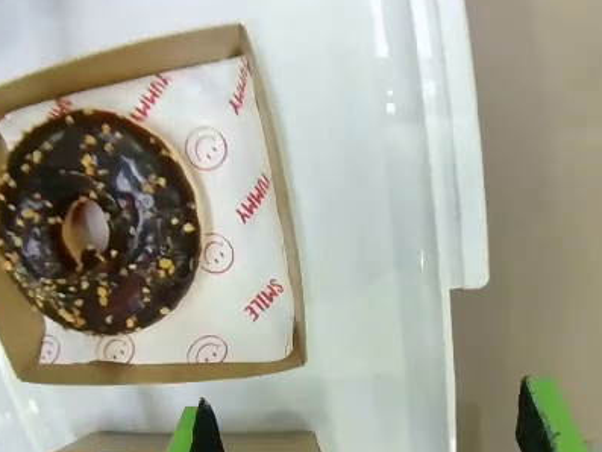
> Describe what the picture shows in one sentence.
A chocolate-glazed donut with chopped nut-like bits sits on printed paper in a cardboard box on a shiny white surface, with green and black gripper tips at the bottom edge.
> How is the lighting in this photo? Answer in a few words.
Bright, with some glare
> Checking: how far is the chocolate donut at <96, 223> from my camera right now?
~0.216 metres
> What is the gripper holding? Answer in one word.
Nothing
